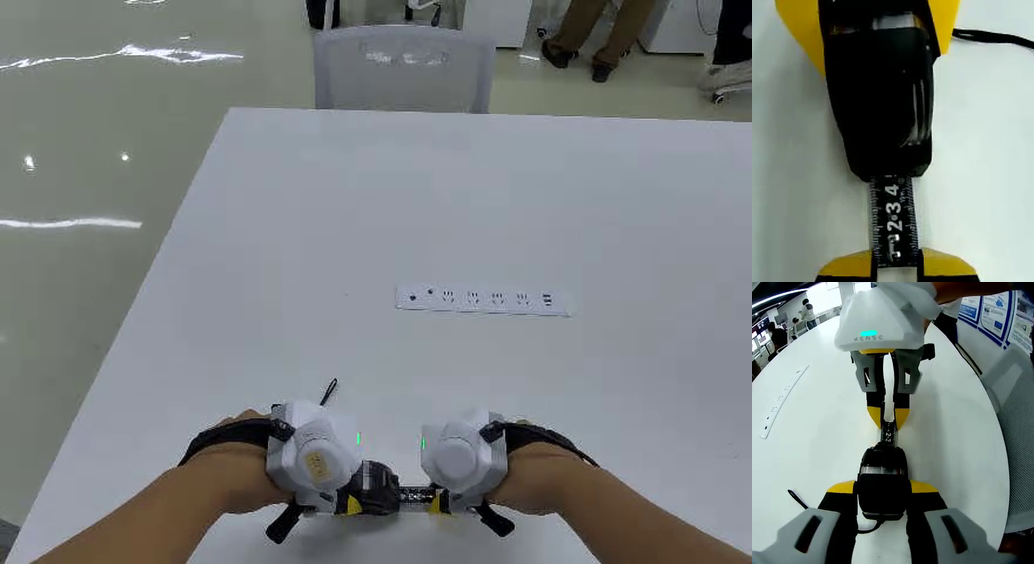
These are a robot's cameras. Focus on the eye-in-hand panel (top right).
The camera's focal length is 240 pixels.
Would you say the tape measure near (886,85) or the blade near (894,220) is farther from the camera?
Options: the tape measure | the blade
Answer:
the blade
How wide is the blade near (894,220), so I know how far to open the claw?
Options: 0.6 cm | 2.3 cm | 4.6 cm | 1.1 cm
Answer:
2.3 cm
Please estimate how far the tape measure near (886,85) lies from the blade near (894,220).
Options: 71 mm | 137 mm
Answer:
71 mm
